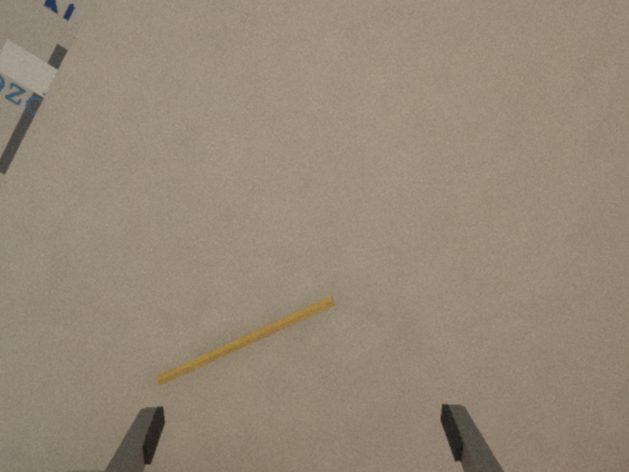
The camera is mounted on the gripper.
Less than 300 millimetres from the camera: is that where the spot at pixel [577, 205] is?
Yes
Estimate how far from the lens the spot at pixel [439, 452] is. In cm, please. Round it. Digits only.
23
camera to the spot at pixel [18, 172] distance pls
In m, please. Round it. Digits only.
0.17
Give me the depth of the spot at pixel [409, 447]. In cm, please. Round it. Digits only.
23
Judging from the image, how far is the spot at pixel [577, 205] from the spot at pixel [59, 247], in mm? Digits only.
181
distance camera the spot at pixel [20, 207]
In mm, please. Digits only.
179
